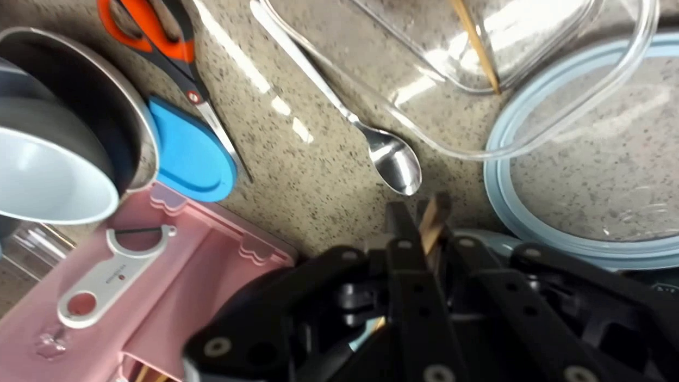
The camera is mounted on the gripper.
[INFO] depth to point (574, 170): 29.2 cm
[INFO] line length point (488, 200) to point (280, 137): 19.1 cm
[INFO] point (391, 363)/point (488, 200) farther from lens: point (488, 200)
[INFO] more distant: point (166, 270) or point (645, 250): point (166, 270)
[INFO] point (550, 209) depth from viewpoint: 32.0 cm
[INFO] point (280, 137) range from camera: 36.7 cm
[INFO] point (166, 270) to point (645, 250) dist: 43.6 cm
